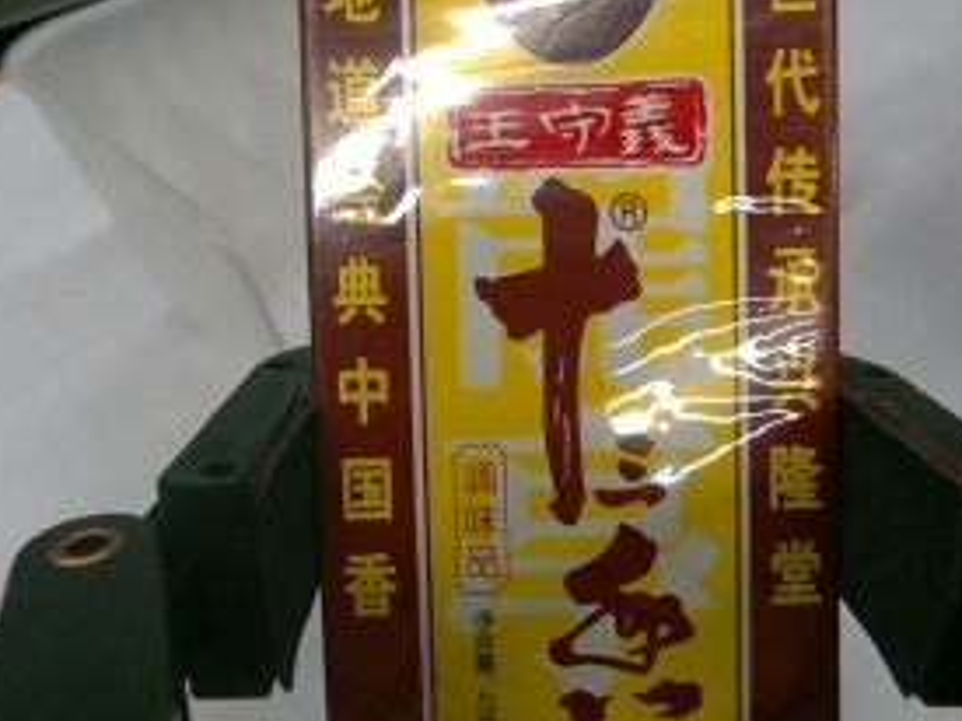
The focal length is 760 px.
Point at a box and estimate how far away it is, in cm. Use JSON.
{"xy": [571, 85], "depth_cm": 7.4}
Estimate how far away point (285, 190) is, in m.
0.210
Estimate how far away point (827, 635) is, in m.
0.077
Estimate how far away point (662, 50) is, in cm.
7.4
